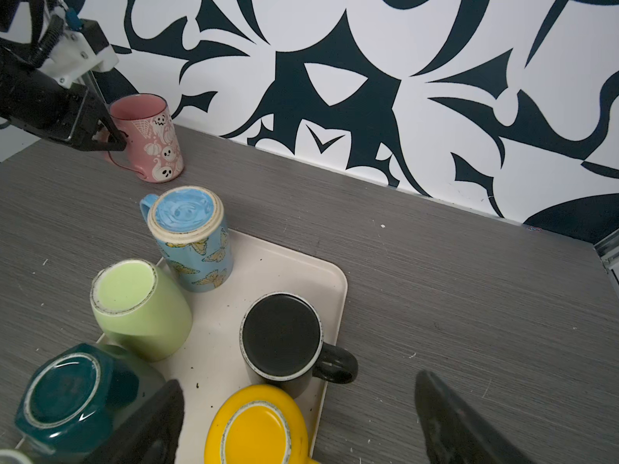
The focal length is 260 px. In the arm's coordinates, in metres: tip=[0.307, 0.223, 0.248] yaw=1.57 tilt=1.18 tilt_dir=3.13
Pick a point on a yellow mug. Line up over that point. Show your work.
Yellow mug: at (257, 430)
Going straight down, the gripper lands at: (291, 432)
Offset right in the picture ≈ -0.026 m
Offset up in the picture ≈ 0.001 m
Picture right, in the arm's axes = (cos(yaw), sin(yaw)) = (cos(1.57), sin(1.57)) = (0.001, 1.000)
Picture up, in the arm's axes = (-sin(yaw), cos(yaw)) = (-1.000, 0.001)
Move = offset right × picture right + offset up × picture up = -0.026 × (0.001, 1.000) + 0.001 × (-1.000, 0.001) = (-0.001, -0.026) m
Target = tip + move = (0.307, 0.223) + (-0.001, -0.026) = (0.306, 0.197) m
Length of the move = √((-0.001)² + (-0.026)²) = 0.026 m
Lined up before the move (within 0.02 m)? 0.026 ≥ 0.02, so no
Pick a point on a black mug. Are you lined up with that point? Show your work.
Black mug: at (288, 355)
Going straight down, the gripper lands at: (291, 432)
Offset right in the picture ≈ -0.004 m
Offset up in the picture ≈ 0.055 m
Picture right, in the arm's axes = (cos(yaw), sin(yaw)) = (cos(1.57), sin(1.57)) = (0.001, 1.000)
Picture up, in the arm's axes = (-sin(yaw), cos(yaw)) = (-1.000, 0.001)
Move = offset right × picture right + offset up × picture up = -0.004 × (0.001, 1.000) + 0.055 × (-1.000, 0.001) = (-0.055, -0.004) m
Target = tip + move = (0.307, 0.223) + (-0.055, -0.004) = (0.252, 0.219) m
Length of the move = √((-0.055)² + (-0.004)²) = 0.055 m
Lined up (within 0.02 m)? 0.055 ≥ 0.02, so no
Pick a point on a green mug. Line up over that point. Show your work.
Green mug: at (141, 306)
Going straight down, the gripper lands at: (291, 432)
Offset right in the picture ≈ -0.143 m
Offset up in the picture ≈ 0.090 m
Picture right, in the arm's axes = (cos(yaw), sin(yaw)) = (cos(1.57), sin(1.57)) = (0.001, 1.000)
Picture up, in the arm's axes = (-sin(yaw), cos(yaw)) = (-1.000, 0.001)
Move = offset right × picture right + offset up × picture up = -0.143 × (0.001, 1.000) + 0.090 × (-1.000, 0.001) = (-0.090, -0.143) m
Target = tip + move = (0.307, 0.223) + (-0.090, -0.143) = (0.217, 0.080) m
Length of the move = √((-0.090)² + (-0.143)²) = 0.169 m
Lined up before the move (within 0.02 m)? 0.169 ≥ 0.02, so no
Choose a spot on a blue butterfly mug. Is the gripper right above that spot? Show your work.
Blue butterfly mug: at (184, 215)
Going straight down, the gripper lands at: (291, 432)
Offset right in the picture ≈ -0.125 m
Offset up in the picture ≈ 0.189 m
Picture right, in the arm's axes = (cos(yaw), sin(yaw)) = (cos(1.57), sin(1.57)) = (0.001, 1.000)
Picture up, in the arm's axes = (-sin(yaw), cos(yaw)) = (-1.000, 0.001)
Move = offset right × picture right + offset up × picture up = -0.125 × (0.001, 1.000) + 0.189 × (-1.000, 0.001) = (-0.189, -0.125) m
Target = tip + move = (0.307, 0.223) + (-0.189, -0.125) = (0.118, 0.098) m
Length of the move = √((-0.189)² + (-0.125)²) = 0.227 m
Lined up (within 0.02 m)? 0.227 ≥ 0.02, so no
